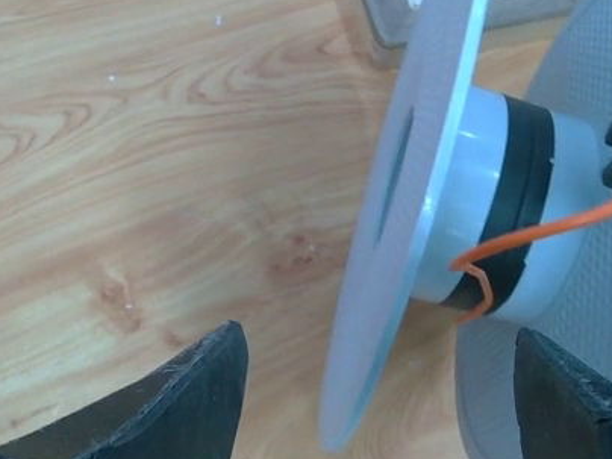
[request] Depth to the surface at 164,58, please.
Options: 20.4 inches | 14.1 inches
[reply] 14.1 inches
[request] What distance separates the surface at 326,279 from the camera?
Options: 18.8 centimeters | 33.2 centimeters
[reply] 33.2 centimeters
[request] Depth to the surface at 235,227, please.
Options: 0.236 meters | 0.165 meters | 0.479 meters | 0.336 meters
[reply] 0.336 meters
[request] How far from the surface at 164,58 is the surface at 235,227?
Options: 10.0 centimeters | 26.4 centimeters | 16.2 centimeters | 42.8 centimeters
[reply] 10.0 centimeters
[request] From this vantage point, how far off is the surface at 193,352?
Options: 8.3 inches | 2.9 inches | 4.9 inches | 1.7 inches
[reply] 4.9 inches
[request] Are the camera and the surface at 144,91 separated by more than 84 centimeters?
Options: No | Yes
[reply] No
